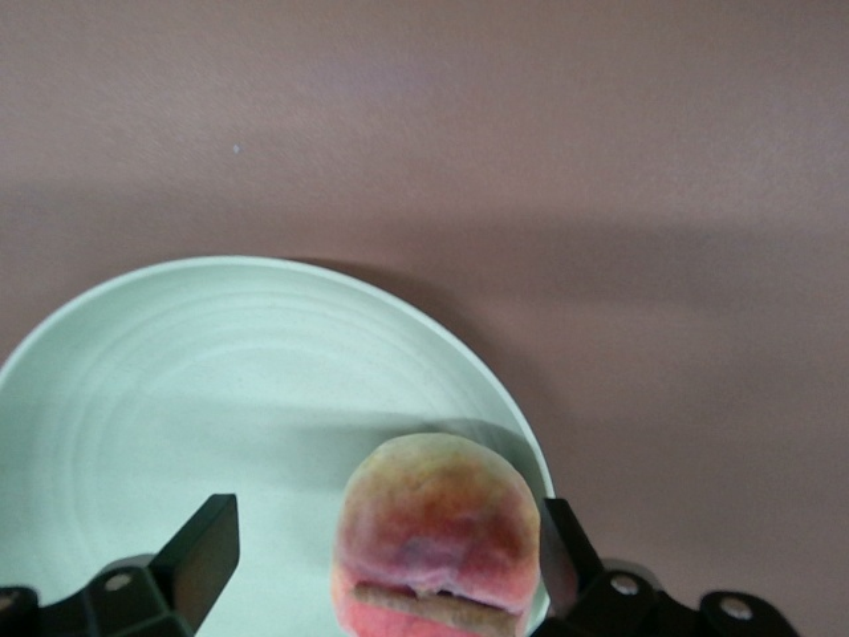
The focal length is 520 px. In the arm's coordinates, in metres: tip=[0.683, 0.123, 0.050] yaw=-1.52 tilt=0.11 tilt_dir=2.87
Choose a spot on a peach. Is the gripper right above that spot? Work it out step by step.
Peach: at (438, 544)
Going straight down, the gripper lands at: (394, 507)
Error right in the image ≈ 0.014 m
Error up in the image ≈ -0.003 m
Image right, in the arm's axes = (cos(yaw), sin(yaw)) = (cos(-1.52), sin(-1.52)) = (0.051, -0.999)
Image up, in the arm's axes = (-sin(yaw), cos(yaw)) = (0.999, 0.051)
Move = error right × image right + error up × image up = 0.014 × (0.051, -0.999) + (-0.003) × (0.999, 0.051) = (-0.002, -0.014) m
New position = tip + move = (0.683, 0.123) + (-0.002, -0.014) = (0.681, 0.109) m
Length of the move = √((-0.002)² + (-0.014)²) = 0.014 m
Lined up (within 0.02 m)? 0.014 < 0.02, so yes
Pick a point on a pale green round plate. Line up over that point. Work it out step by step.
Pale green round plate: at (246, 377)
Going straight down, the gripper lands at: (394, 507)
Error right in the image ≈ -0.064 m
Error up in the image ≈ 0.027 m
Image right, in the arm's axes = (cos(yaw), sin(yaw)) = (cos(-1.52), sin(-1.52)) = (0.051, -0.999)
Image up, in the arm's axes = (-sin(yaw), cos(yaw)) = (0.999, 0.051)
Move = error right × image right + error up × image up = -0.064 × (0.051, -0.999) + 0.027 × (0.999, 0.051) = (0.024, 0.065) m
New position = tip + move = (0.683, 0.123) + (0.024, 0.065) = (0.707, 0.188) m
Length of the move = √(0.024² + 0.065²) = 0.069 m
Already lined up (within 0.02 m)? 0.069 ≥ 0.02, so no
